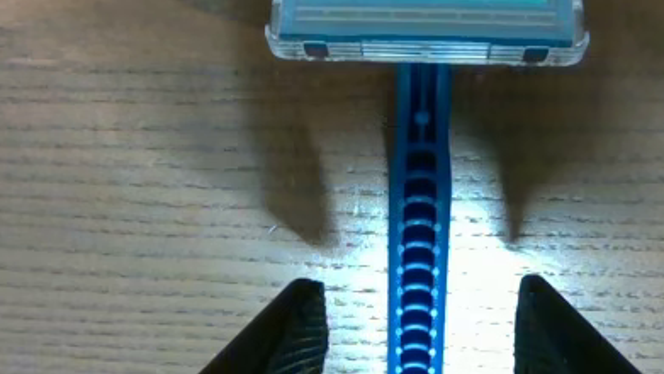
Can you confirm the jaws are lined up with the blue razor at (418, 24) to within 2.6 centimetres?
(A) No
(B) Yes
(A)
